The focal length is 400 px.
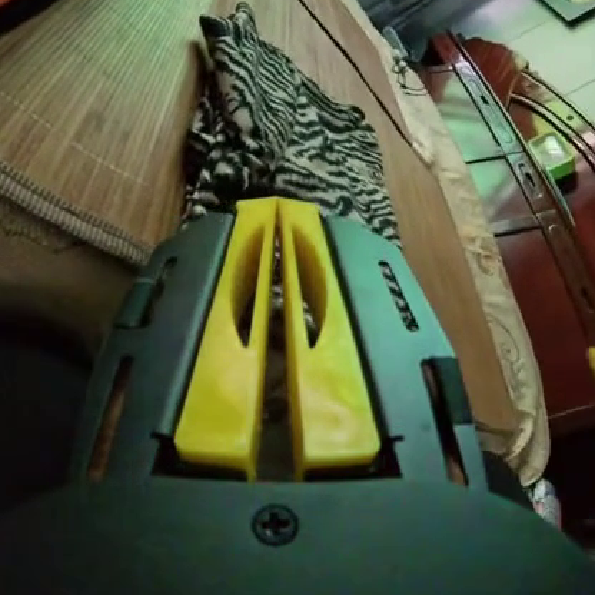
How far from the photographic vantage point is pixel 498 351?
127.2cm

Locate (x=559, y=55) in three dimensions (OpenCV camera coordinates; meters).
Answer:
(1.746, -1.457, 1.995)

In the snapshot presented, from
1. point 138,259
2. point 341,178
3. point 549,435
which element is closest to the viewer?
point 138,259

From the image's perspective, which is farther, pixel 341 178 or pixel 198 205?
pixel 341 178

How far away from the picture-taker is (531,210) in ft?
5.362

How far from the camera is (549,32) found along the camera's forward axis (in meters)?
2.064

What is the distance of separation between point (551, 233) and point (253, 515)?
1891mm

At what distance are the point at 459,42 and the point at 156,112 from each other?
2.911 meters

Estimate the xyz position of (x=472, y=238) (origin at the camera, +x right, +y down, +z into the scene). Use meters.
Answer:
(0.694, -0.213, 1.516)

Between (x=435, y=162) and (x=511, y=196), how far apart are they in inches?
16.37

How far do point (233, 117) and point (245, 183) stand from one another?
0.062m

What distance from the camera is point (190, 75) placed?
364 mm

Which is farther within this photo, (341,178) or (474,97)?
(474,97)

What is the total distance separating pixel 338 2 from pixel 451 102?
98.7cm

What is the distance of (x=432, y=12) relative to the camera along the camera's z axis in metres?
2.536

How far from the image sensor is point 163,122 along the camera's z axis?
0.308m

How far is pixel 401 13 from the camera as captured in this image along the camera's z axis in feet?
8.205

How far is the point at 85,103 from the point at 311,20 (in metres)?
0.912

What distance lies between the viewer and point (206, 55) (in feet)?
1.318

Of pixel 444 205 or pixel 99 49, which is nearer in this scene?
pixel 99 49

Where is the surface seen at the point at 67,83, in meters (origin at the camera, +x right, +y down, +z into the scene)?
(-0.168, -0.149, 0.237)

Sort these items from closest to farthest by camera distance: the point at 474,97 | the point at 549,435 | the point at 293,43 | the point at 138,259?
1. the point at 138,259
2. the point at 293,43
3. the point at 549,435
4. the point at 474,97

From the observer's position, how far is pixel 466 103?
6.697 feet
